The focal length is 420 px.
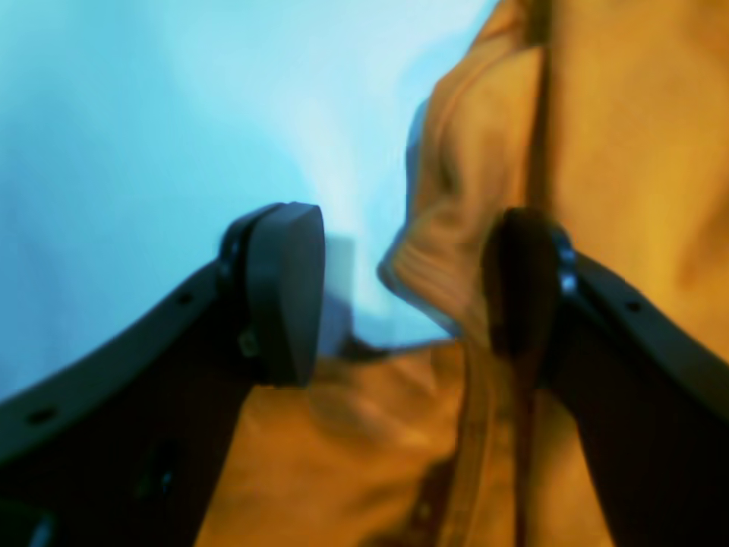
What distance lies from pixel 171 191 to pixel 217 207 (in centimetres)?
1.3

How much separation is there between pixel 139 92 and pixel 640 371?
0.132 m

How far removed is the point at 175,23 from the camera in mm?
114

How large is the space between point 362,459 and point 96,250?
93 millimetres

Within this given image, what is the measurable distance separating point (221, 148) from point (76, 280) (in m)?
0.053

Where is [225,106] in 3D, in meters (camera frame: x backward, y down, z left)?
(-0.117, -0.045, 0.037)

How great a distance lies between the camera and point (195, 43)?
115 millimetres

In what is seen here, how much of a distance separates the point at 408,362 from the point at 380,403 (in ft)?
0.045

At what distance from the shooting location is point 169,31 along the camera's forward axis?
0.114 meters

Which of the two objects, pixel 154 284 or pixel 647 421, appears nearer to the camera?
pixel 647 421

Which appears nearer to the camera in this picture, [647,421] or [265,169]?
[647,421]

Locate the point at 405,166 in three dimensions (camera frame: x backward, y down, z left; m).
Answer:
(-0.117, -0.030, -0.012)

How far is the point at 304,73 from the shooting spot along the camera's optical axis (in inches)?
4.57

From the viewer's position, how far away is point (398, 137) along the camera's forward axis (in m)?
0.117

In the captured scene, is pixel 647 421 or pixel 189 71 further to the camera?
pixel 189 71

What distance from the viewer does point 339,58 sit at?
11.6 cm

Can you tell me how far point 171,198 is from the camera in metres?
0.119

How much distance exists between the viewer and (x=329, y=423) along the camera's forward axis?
11.5 centimetres

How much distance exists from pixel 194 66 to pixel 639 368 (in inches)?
4.90

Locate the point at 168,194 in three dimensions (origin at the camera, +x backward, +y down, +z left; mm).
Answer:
(-119, -22, 53)

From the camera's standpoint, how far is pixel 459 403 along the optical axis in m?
0.114
